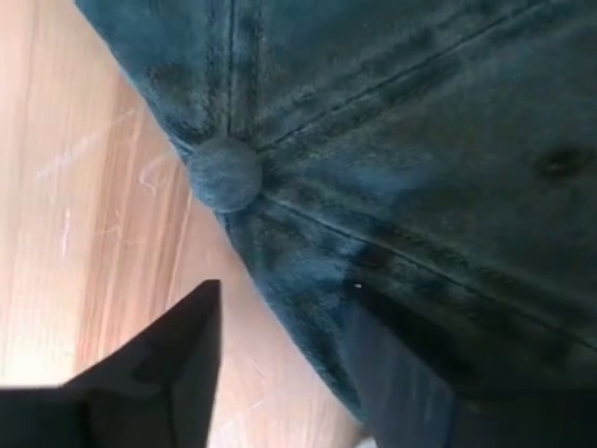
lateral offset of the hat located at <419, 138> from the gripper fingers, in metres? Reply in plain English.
The off-center distance of the hat located at <419, 138> from the gripper centerline is 0.030 m to the right.
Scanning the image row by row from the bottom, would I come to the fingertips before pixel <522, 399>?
No.
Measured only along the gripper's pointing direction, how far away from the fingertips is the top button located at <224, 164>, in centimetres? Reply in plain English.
In the gripper's forward direction, the gap from the tips to the top button located at <224, 164> measures 0.5 cm.
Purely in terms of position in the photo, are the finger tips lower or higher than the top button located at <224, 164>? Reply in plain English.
The finger tips are lower in the photo.
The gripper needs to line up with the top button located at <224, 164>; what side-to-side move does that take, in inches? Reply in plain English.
Measured left/right from the fingertips, the top button located at <224, 164> sits 0.6 in to the left.
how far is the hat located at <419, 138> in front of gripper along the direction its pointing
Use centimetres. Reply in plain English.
Moving straight along its axis, the tool tip reaches the level of the hat located at <419, 138> after 0.5 cm.
